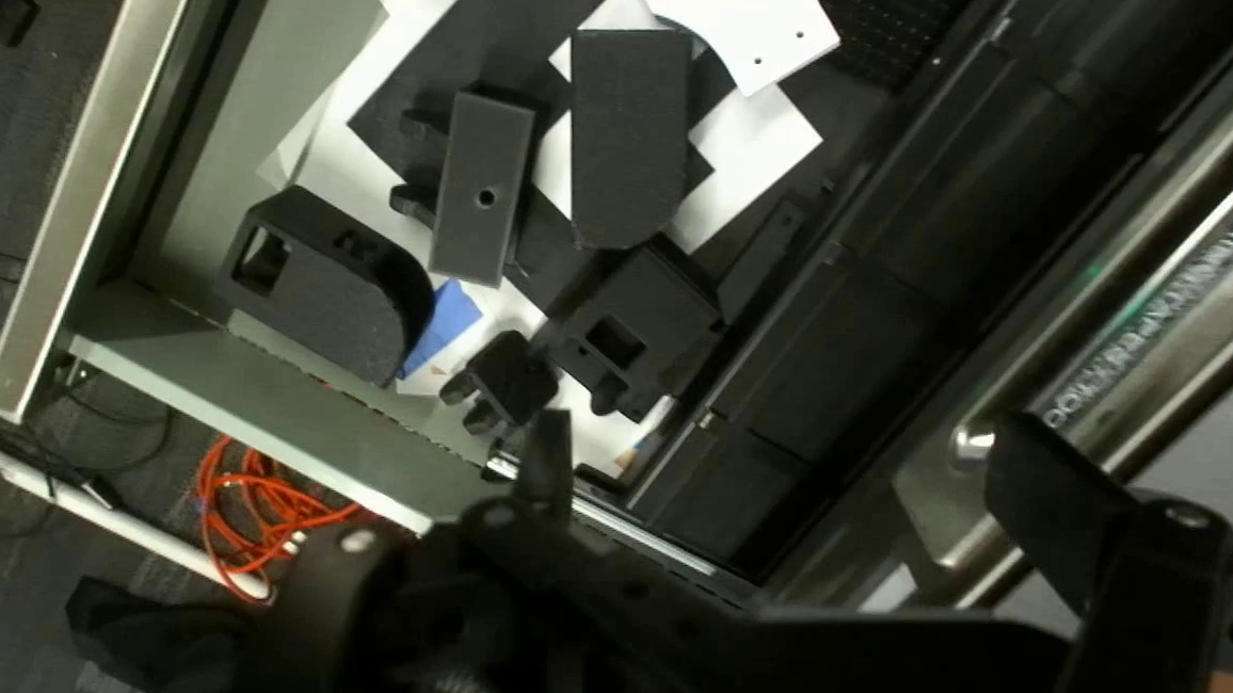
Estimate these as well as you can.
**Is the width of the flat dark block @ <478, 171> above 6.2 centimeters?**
Nope.

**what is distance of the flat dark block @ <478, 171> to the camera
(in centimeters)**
Approx. 30.8 centimeters.

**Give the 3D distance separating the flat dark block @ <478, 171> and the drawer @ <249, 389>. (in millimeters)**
Approx. 149 millimeters.

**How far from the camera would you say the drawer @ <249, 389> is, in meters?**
Approx. 0.351 meters.

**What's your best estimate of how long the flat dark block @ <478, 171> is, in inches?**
Approx. 2.9 inches.

